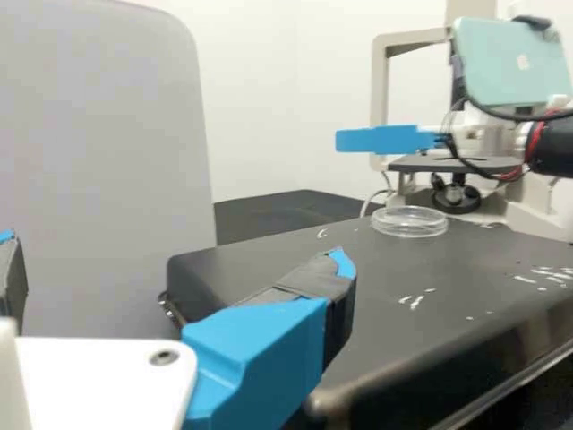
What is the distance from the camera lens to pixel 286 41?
1276 millimetres

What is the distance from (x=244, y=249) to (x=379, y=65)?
1.449ft

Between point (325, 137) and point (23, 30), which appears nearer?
point (23, 30)

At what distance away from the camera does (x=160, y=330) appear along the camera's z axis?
0.45 metres

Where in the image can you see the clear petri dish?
[409,219]

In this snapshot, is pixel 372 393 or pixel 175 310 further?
pixel 175 310

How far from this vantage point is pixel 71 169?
369 mm

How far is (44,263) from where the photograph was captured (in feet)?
1.21

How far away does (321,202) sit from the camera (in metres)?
1.17

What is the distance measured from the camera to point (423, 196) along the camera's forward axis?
2.275ft

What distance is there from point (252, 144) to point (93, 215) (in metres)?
0.91

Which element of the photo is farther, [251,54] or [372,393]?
[251,54]

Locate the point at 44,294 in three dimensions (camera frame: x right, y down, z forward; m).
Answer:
(-0.221, 0.072, 0.374)

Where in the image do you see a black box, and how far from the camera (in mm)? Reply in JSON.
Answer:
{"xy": [430, 287], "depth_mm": 313}

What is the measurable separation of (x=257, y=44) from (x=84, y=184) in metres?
0.98

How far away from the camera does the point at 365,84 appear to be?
113.9 centimetres

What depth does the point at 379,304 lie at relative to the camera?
287mm

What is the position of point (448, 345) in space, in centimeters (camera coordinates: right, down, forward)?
(9.7, 7.6, 23.8)

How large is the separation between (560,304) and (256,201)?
991 mm
